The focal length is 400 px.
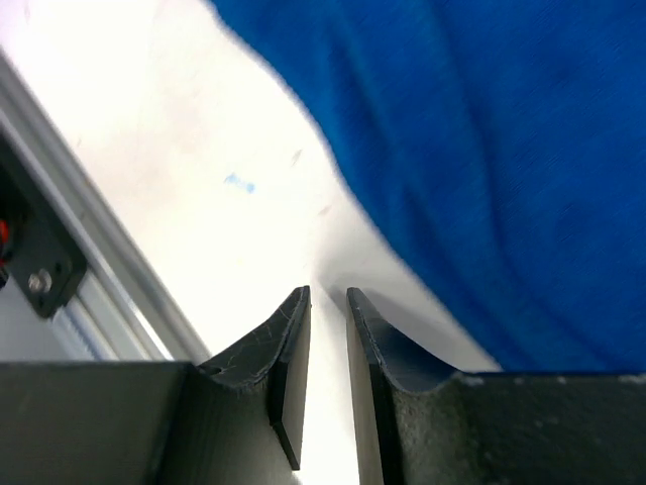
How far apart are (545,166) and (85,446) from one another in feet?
0.399

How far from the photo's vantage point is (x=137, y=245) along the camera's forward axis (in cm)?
21.6

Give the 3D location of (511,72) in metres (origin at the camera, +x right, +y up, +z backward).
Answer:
(0.050, 0.049, -0.110)

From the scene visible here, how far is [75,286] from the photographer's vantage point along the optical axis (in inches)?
9.76

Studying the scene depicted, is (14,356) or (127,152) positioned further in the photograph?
(14,356)

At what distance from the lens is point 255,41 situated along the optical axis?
0.145 m

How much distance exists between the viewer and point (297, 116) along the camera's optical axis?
15.1 centimetres

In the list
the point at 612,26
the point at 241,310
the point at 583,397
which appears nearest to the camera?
the point at 583,397

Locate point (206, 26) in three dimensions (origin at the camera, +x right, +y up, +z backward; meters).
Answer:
(-0.051, 0.090, -0.160)

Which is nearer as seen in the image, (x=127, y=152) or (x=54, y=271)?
(x=127, y=152)

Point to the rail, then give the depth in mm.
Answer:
(91,263), 237 mm

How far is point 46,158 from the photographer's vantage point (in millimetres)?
235

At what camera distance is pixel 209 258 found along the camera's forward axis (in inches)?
7.55

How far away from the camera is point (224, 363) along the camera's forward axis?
0.255ft

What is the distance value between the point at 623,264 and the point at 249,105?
139 millimetres

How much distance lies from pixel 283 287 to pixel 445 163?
0.287 feet

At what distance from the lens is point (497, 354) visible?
134 mm

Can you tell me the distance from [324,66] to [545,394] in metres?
0.128
